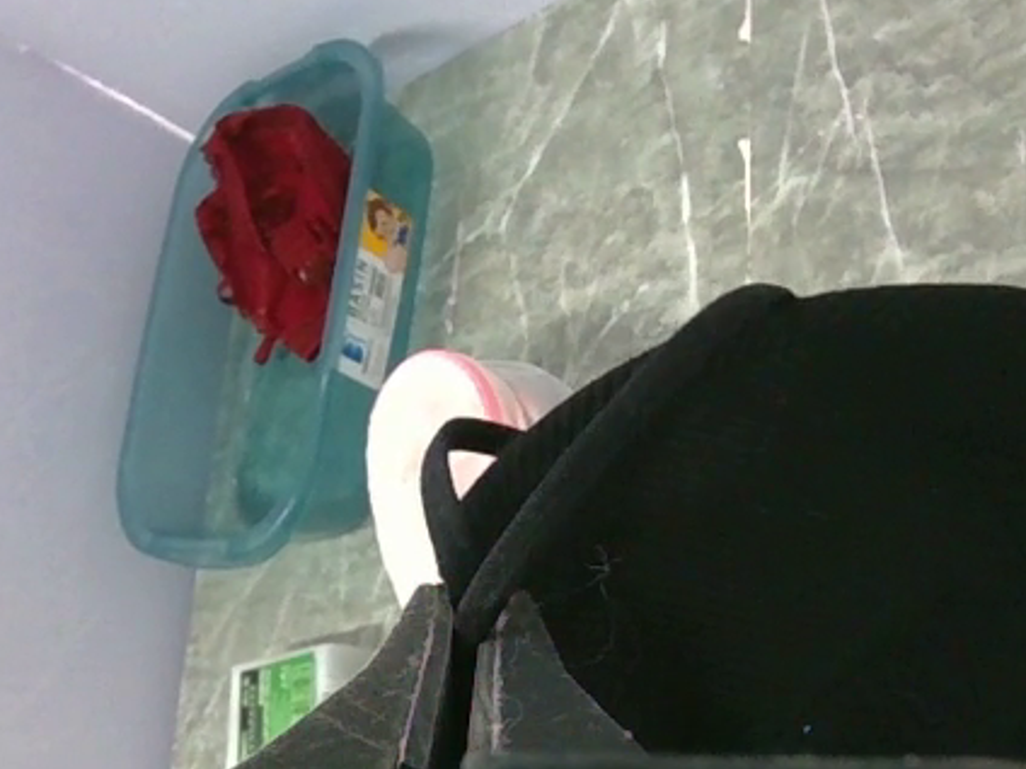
Please report the distance between the lens and the teal plastic bin.
1. 58.9 centimeters 2. 83.3 centimeters 3. 117.6 centimeters 4. 166.1 centimeters

2.

